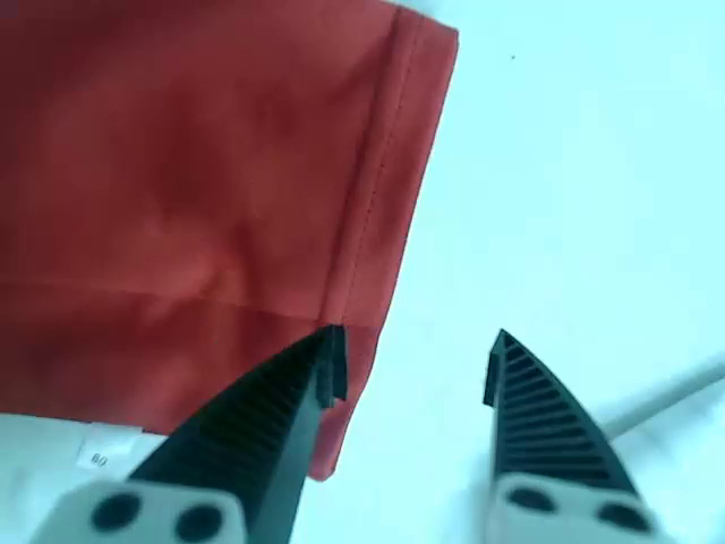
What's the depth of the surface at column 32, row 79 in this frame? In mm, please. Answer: It's 144 mm away.
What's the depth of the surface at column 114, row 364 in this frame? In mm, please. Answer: It's 165 mm away.
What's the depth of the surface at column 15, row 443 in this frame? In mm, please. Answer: It's 177 mm away.
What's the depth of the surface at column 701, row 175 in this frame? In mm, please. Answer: It's 173 mm away.
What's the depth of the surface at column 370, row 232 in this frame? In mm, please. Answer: It's 162 mm away.
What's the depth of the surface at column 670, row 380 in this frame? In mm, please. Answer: It's 192 mm away.
